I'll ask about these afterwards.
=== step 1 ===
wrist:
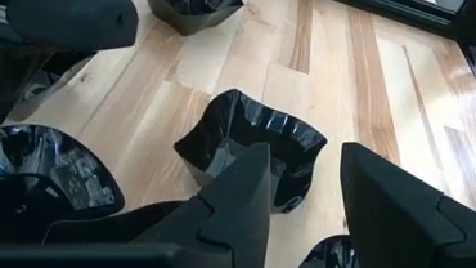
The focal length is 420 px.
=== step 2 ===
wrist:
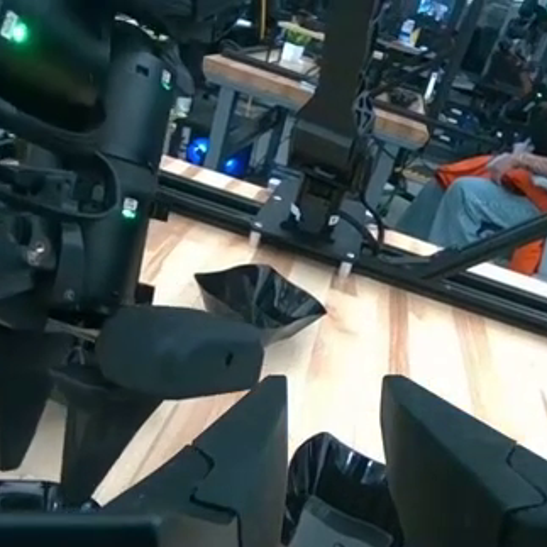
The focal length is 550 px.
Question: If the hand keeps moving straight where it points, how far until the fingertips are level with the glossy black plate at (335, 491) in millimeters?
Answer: 165

